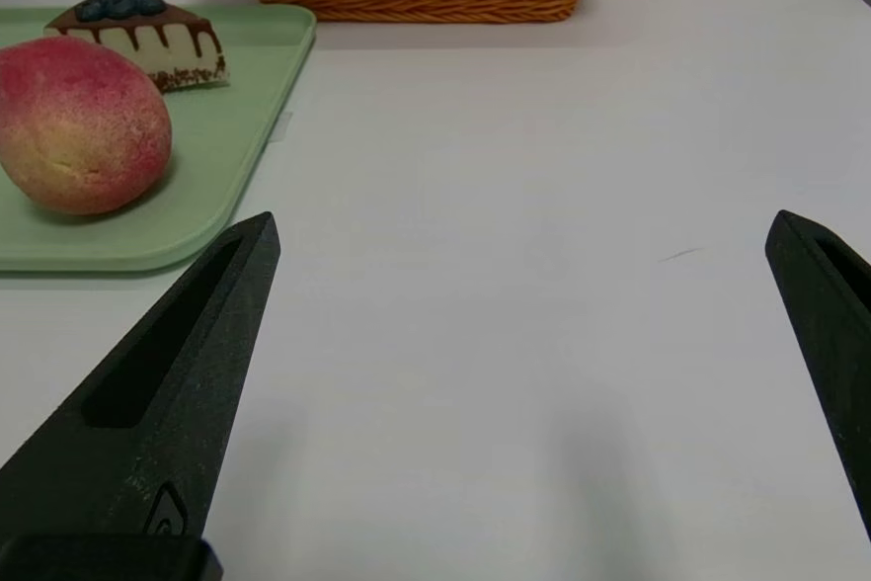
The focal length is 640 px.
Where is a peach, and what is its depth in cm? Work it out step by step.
Pixel: (76, 116)
Edge pixels: (51, 37), (105, 211)
Span in the image = √((105 − 51)² + (211 − 37)²) = 182 px
Physical span ≈ 7.5 cm
Depth = focal length × physical span / span in the image = 640 × 7.5 / 182 = 26.4 cm
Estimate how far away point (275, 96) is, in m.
0.365
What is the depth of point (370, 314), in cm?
25.2
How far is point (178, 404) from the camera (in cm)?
7.8
